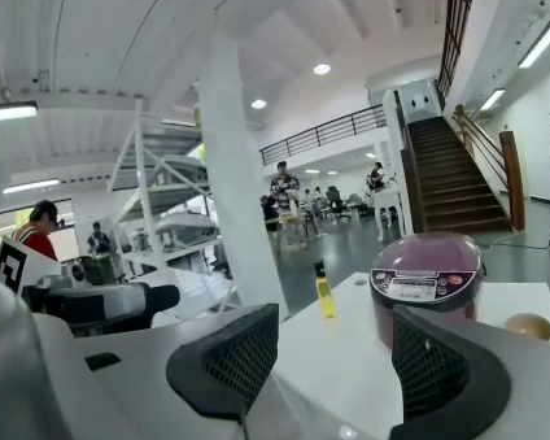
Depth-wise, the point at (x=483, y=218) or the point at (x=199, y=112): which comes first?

The point at (x=199, y=112).

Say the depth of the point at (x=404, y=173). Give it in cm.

212 centimeters.

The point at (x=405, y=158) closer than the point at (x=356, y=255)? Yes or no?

Yes.

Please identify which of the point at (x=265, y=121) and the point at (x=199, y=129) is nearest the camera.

The point at (x=199, y=129).

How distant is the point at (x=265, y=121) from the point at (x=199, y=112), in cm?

757 centimeters.

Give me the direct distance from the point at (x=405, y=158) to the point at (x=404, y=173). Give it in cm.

19 centimeters.

